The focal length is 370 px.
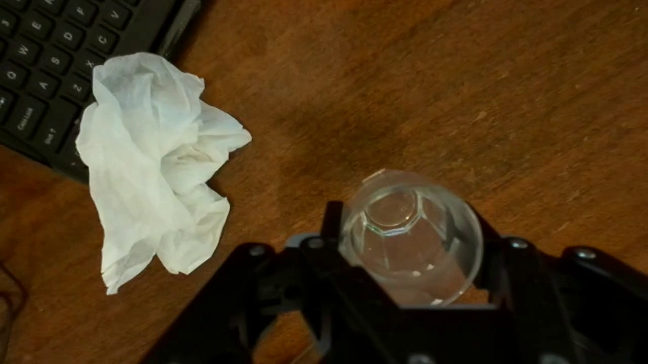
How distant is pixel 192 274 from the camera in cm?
30.8

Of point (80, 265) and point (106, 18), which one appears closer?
point (106, 18)

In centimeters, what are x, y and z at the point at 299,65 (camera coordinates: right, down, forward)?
(-2.1, -9.0, 28.6)

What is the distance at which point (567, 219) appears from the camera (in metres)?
0.316

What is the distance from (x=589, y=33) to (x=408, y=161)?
17.2cm

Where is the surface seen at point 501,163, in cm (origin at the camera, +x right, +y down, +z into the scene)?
(14.3, -1.7, 30.6)

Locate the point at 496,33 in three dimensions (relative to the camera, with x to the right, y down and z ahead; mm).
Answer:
(132, -117, 289)

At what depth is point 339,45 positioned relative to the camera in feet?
0.932

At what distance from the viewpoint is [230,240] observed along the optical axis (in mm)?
306

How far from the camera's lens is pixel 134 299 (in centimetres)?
31.0

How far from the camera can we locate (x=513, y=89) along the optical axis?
0.972 ft

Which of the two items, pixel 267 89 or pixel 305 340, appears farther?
pixel 305 340

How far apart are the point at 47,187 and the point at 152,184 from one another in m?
0.108

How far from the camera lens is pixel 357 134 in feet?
0.975

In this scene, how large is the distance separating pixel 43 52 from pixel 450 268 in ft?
0.971

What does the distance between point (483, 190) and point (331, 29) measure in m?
0.179

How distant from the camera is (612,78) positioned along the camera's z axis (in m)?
0.298

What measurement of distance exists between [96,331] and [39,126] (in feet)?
0.568

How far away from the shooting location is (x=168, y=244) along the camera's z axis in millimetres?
268

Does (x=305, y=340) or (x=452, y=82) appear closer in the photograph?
(x=452, y=82)

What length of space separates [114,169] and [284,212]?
12.6cm
